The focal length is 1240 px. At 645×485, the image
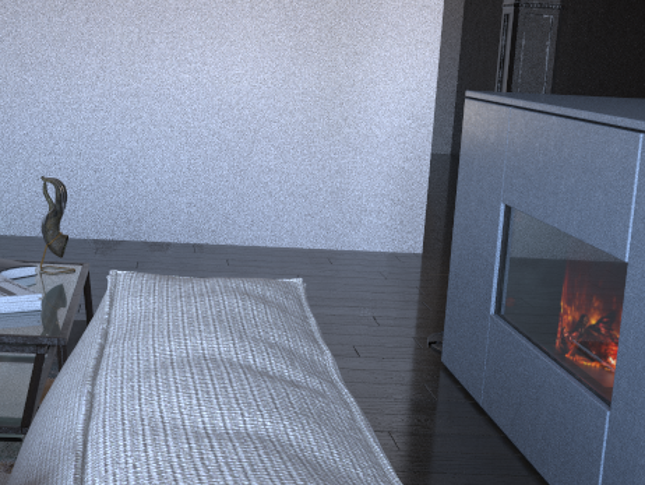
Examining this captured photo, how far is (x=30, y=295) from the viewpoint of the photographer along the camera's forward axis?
2.40 metres

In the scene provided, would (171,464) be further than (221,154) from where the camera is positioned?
No

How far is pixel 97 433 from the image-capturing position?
983mm

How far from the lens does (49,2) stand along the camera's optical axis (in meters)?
5.59

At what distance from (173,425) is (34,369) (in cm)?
135

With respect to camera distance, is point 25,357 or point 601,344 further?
point 25,357

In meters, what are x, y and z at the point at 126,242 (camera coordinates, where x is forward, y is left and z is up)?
(5.75, 0.92, 0.00)

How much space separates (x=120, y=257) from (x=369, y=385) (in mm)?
2054

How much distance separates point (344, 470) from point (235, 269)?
4.37 meters

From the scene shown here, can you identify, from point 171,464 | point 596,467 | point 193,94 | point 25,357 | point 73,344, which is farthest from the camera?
point 193,94

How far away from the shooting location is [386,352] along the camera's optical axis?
3983 mm

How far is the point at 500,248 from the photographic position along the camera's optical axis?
333 cm

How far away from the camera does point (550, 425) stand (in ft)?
9.28

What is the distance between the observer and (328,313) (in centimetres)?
450

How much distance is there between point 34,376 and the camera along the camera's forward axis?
7.34 feet

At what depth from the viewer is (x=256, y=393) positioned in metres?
1.05

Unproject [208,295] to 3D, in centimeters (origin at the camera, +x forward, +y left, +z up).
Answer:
(142, 13, -6)

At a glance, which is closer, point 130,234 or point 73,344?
point 73,344

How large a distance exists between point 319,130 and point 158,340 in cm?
466

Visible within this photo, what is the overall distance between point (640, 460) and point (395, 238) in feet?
12.0

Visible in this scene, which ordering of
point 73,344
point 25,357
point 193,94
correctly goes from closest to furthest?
1. point 25,357
2. point 73,344
3. point 193,94

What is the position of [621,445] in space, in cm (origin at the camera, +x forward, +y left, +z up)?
(243, -57, -39)

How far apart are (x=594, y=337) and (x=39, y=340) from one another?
116 centimetres
